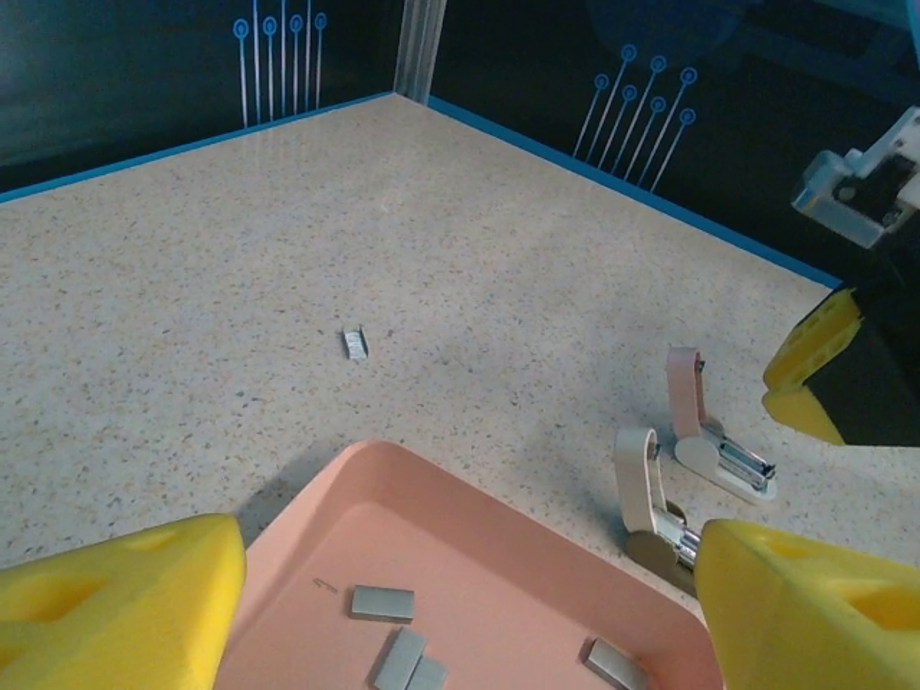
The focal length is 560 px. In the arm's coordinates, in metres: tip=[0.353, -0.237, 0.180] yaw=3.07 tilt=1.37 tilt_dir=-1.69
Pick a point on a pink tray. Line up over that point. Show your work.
Pink tray: pixel (475, 496)
Going straight down, the gripper lands: below the picture
Error right in the picture ≈ 0.031 m
Error up in the picture ≈ 0.102 m
Picture right, in the arm's axes = (cos(yaw), sin(yaw)) = (cos(3.07), sin(3.07)) = (-0.997, 0.072)
Picture up, in the arm's axes = (-sin(yaw), cos(yaw)) = (-0.072, -0.997)
Move = error right × picture right + error up × picture up = 0.031 × (-0.997, 0.072) + 0.102 × (-0.072, -0.997) = (-0.038, -0.099) m
New position = tip + move = (0.353, -0.237) + (-0.038, -0.099) = (0.315, -0.336) m
Distance to move = √((-0.038)² + (-0.099)²) = 0.106 m
Lined up before the move (within 0.02 m)? 0.106 ≥ 0.02, so no
